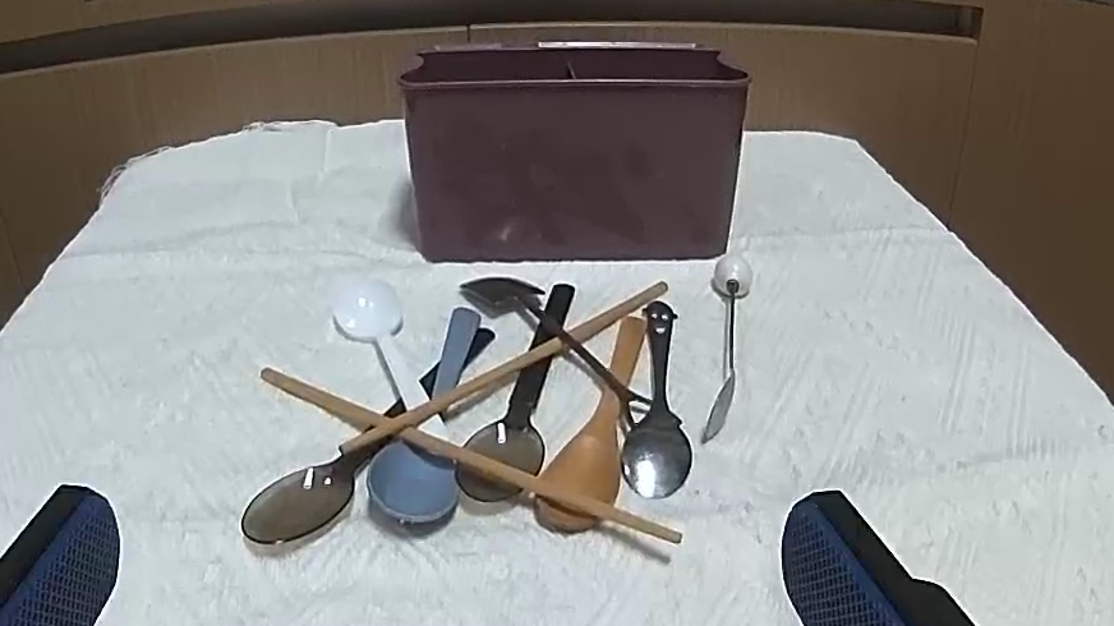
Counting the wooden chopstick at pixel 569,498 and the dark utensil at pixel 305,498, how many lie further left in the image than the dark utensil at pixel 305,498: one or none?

none

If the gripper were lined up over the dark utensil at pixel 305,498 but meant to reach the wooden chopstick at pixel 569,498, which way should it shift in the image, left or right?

right

